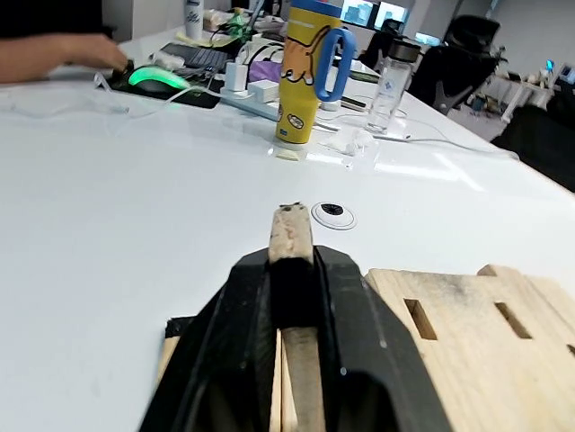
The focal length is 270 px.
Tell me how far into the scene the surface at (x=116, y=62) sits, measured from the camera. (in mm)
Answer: Somewhere near 525mm.
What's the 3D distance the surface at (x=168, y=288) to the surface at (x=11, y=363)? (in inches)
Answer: approx 3.5in
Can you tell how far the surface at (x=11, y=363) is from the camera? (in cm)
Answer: 14.4cm or so.
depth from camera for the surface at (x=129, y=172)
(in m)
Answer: About 0.305m from the camera.
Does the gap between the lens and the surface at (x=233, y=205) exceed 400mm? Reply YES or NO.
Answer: NO
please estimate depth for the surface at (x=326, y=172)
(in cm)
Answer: 39.7cm, roughly.
